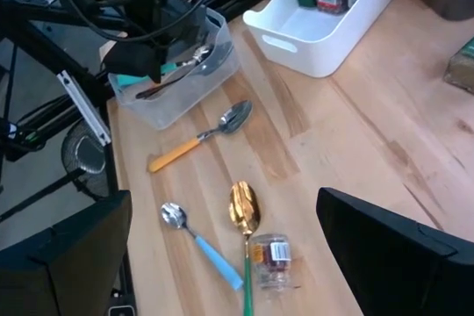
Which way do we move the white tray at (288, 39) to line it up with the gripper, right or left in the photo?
left

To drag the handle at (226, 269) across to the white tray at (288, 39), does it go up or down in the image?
up

